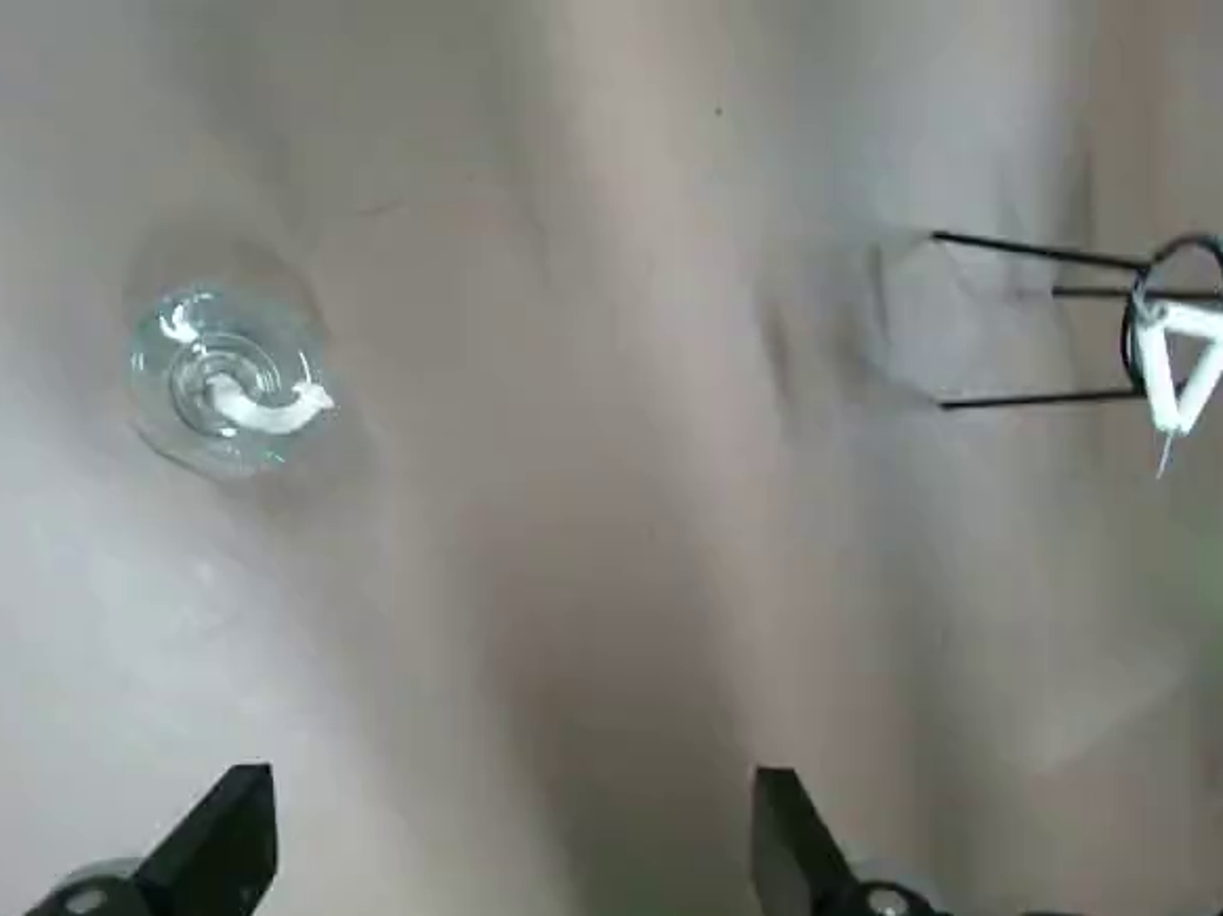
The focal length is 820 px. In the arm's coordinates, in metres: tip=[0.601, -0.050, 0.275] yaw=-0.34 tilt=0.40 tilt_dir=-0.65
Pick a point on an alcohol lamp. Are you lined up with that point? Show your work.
Alcohol lamp: at (221, 381)
Where the gripper would land: (348, 491)
Error right in the image ≈ -0.054 m
Error up in the image ≈ 0.057 m
Image right, in the arm's axes = (cos(yaw), sin(yaw)) = (cos(-0.34), sin(-0.34)) = (0.943, -0.333)
Image up, in the arm's axes = (-sin(yaw), cos(yaw)) = (0.333, 0.943)
Move = error right × image right + error up × image up = -0.054 × (0.943, -0.333) + 0.057 × (0.333, 0.943) = (-0.032, 0.072) m
New position = tip + move = (0.601, -0.050) + (-0.032, 0.072) = (0.569, 0.022) m
Distance to move = √((-0.032)² + 0.072²) = 0.079 m
Lined up (within 0.02 m)? 0.079 ≥ 0.02, so no
